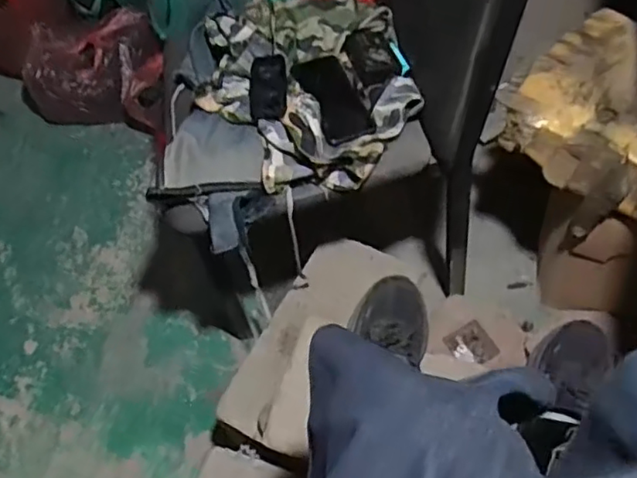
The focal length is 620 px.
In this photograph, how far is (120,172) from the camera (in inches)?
60.94

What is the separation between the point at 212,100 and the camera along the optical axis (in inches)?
37.98

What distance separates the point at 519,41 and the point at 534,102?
98.3cm

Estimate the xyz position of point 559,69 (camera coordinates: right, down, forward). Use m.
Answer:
(0.387, -0.272, 1.009)

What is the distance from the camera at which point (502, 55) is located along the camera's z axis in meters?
0.757

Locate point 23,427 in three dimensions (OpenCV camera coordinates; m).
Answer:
(-0.584, 0.372, 1.216)

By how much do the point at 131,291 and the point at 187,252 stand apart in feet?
0.511

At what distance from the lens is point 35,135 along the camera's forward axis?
5.400 ft

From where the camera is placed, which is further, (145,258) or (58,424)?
(145,258)

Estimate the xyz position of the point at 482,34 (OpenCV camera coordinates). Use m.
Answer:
(0.199, -0.248, 0.758)

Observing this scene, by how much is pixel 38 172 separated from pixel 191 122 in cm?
81.1

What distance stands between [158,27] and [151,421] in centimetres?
101.3

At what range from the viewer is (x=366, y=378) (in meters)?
0.417

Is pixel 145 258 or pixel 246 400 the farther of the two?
pixel 145 258

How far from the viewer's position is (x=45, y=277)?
4.578 ft

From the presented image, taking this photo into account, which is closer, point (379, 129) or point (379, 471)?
point (379, 471)

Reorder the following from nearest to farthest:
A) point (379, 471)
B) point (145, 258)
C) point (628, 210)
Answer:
point (379, 471), point (628, 210), point (145, 258)

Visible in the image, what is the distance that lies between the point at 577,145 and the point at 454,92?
0.738 feet

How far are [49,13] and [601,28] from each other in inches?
53.50

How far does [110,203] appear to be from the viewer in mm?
1502

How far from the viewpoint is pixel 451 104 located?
33.91 inches

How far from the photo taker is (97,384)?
126.2cm

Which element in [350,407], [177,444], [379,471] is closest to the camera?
[379,471]
